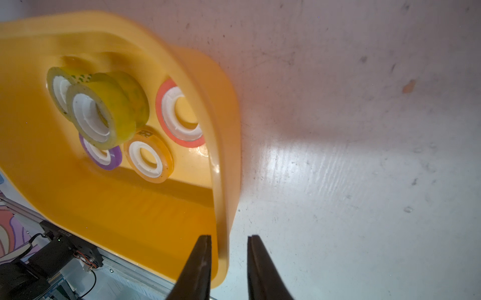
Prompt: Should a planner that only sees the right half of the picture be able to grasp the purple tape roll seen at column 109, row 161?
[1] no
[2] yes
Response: 1

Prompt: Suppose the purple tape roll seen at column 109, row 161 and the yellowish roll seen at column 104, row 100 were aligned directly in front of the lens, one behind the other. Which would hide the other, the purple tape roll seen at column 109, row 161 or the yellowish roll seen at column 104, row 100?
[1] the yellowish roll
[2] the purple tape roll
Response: 1

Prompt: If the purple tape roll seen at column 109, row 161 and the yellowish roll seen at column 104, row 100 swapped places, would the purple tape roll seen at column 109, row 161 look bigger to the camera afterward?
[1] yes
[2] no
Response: 1

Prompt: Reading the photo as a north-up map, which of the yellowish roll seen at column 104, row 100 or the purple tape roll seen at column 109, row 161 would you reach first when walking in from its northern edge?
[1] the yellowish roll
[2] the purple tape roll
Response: 1

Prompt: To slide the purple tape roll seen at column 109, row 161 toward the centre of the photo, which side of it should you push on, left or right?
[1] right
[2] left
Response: 2

